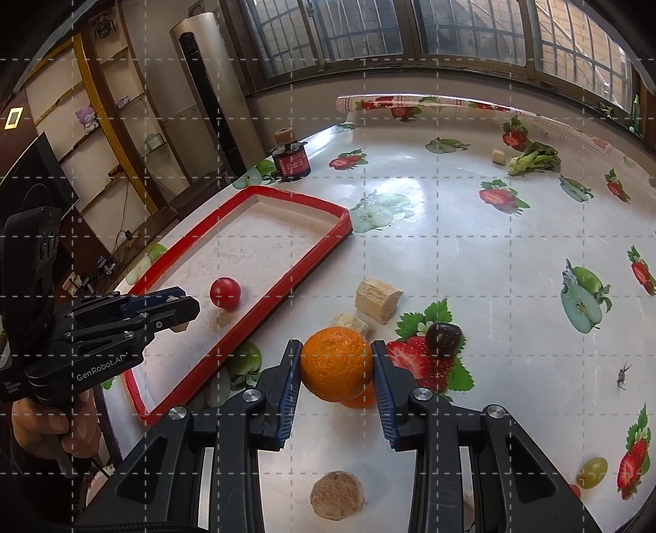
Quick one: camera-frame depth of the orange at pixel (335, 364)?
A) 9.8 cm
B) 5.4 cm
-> A) 9.8 cm
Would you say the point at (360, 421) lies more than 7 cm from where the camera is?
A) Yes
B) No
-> A) Yes
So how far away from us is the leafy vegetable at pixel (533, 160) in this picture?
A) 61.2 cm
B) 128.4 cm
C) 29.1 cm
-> C) 29.1 cm
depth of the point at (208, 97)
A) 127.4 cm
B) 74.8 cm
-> A) 127.4 cm
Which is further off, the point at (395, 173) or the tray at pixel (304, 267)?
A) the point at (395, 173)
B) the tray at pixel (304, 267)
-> A) the point at (395, 173)
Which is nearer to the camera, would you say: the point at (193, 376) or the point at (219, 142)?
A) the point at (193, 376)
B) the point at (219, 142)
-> A) the point at (193, 376)
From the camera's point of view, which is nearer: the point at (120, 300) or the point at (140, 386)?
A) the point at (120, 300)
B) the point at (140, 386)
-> A) the point at (120, 300)
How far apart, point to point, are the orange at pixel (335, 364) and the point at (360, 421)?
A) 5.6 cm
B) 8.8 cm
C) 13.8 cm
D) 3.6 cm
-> B) 8.8 cm
